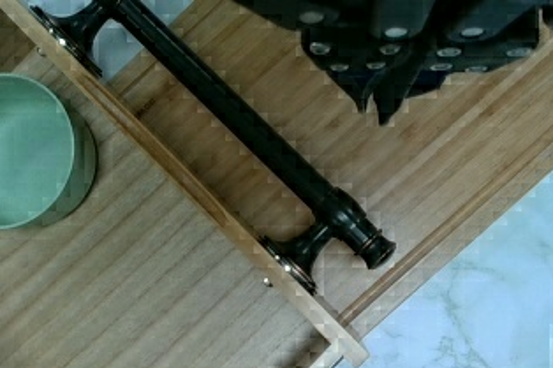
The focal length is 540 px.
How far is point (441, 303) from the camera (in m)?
0.430
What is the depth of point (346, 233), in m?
0.356
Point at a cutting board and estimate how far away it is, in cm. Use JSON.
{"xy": [451, 176], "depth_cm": 42.6}
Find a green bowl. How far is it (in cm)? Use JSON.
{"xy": [6, 150], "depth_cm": 43.6}
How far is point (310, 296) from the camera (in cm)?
32.7
